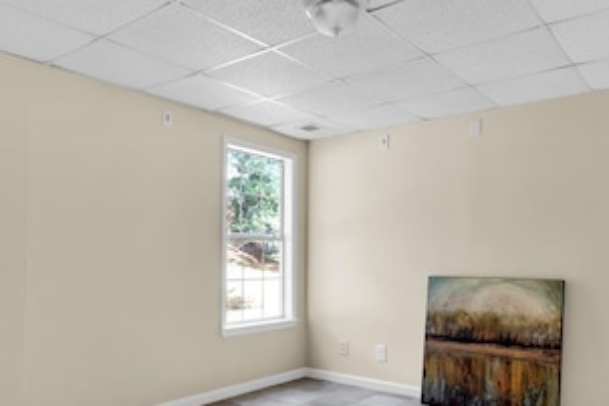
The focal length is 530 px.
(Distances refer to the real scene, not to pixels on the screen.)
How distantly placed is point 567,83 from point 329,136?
226 centimetres

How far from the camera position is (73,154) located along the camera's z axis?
145 inches

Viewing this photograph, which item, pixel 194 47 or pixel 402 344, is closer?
pixel 194 47

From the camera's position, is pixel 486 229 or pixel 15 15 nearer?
pixel 15 15

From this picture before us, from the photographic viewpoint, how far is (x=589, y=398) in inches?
143

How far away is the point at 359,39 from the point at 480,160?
71.4 inches

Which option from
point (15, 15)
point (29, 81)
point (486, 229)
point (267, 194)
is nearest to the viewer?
point (15, 15)

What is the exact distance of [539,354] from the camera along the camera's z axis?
3822 mm

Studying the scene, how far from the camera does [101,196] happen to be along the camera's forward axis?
3.81 m

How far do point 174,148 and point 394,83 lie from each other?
5.86 ft

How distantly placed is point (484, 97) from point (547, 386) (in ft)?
7.23

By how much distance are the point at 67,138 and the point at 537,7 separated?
9.68 ft

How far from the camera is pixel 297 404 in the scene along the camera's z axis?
168 inches

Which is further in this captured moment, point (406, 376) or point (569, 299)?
point (406, 376)

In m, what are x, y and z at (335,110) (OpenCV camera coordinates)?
(0.27, -0.73, 4.41)

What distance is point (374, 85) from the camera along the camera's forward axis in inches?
150

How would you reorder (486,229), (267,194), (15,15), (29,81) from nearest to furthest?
(15,15) < (29,81) < (486,229) < (267,194)

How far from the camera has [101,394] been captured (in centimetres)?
368

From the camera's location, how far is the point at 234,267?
16.1ft

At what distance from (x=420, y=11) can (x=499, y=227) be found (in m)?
2.14

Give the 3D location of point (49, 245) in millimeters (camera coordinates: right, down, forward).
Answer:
(-1661, 296, 3508)

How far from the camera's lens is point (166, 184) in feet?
13.8

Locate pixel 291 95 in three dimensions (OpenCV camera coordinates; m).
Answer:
(-0.09, -0.78, 4.07)
